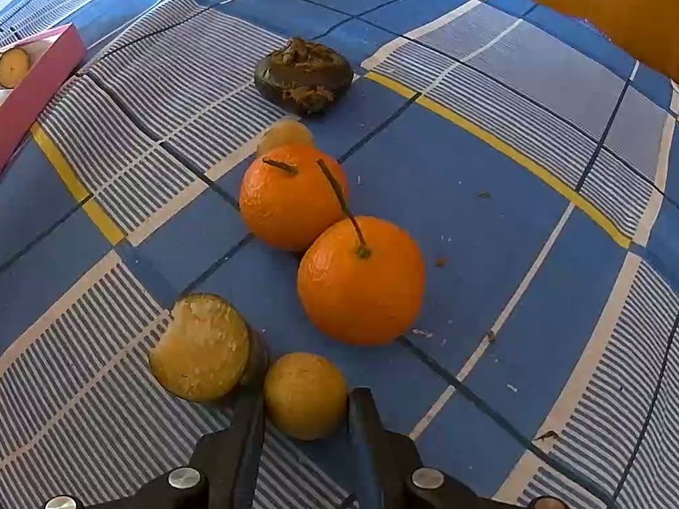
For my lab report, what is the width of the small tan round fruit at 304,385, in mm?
Around 24 millimetres, I'd say.
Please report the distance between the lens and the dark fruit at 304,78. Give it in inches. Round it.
That's 7 inches.
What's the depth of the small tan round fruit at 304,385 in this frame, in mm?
Estimated at 113 millimetres.
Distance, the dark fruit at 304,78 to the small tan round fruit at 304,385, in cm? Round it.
I'd say 14 centimetres.
